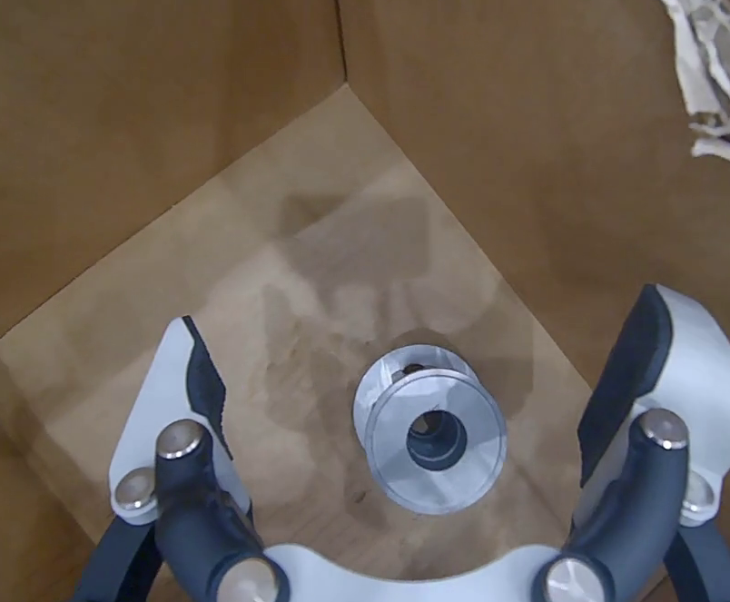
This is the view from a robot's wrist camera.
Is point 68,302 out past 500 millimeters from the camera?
No

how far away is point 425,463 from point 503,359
Somewhere around 76 millimeters.

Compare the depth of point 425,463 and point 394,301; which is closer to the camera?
Should be point 425,463.

